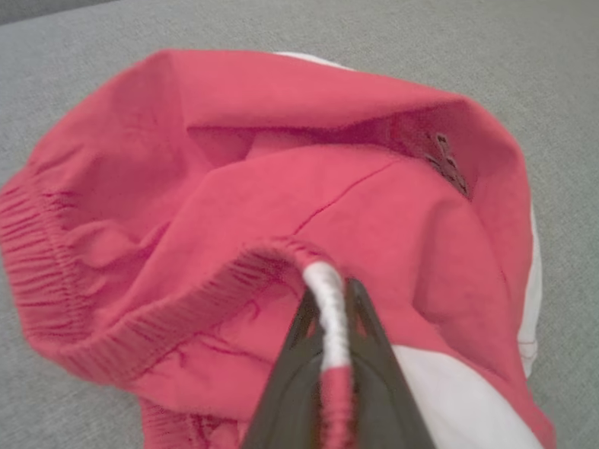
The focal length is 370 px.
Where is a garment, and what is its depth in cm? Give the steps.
Pixel: (248, 167)
Opposite edges: (10, 281), (538, 281)
Size in the image = 538 − 10 = 528 px
Physical size ≈ 18.0 cm
Distance = focal length × physical size ÷ size in the image = 370 × 18.0 ÷ 528 = 12.6 cm
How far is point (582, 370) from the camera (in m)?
0.178
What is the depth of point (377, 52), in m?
0.238
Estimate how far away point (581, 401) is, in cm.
17.3
